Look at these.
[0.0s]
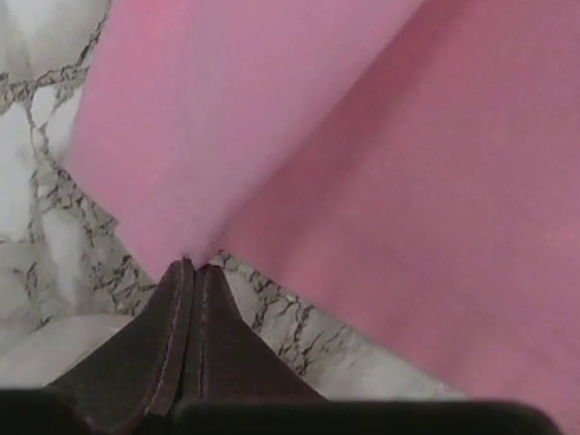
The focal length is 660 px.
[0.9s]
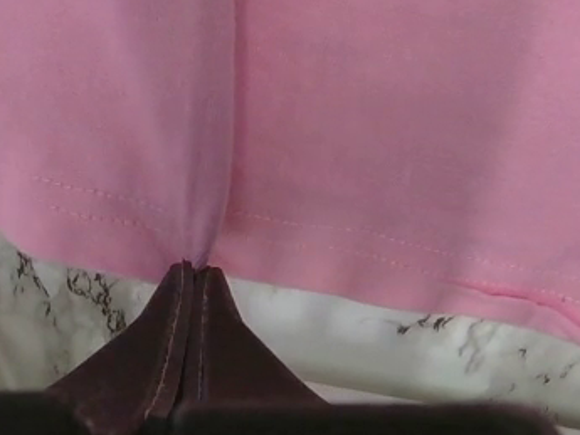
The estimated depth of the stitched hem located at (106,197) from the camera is 157 mm.
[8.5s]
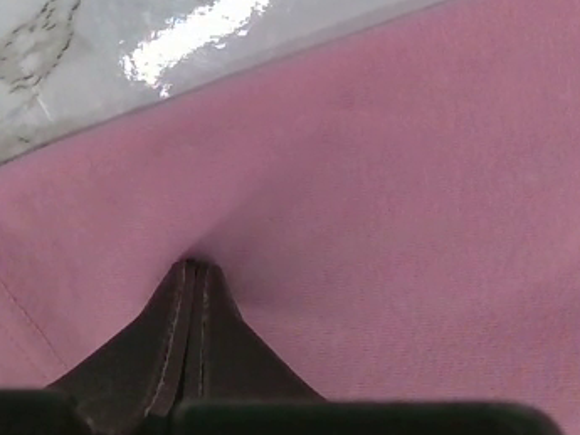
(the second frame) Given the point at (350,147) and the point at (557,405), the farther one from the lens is the point at (557,405).
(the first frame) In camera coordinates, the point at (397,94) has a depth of 220 mm.
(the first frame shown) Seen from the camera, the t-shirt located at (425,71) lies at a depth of 216 mm.
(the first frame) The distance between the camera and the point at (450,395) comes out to 249 mm.
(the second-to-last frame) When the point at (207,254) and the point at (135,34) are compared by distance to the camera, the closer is the point at (135,34).
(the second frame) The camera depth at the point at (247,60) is 137 mm.
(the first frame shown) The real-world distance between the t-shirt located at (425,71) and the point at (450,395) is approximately 118 mm.
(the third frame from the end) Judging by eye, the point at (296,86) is 220 mm from the camera.
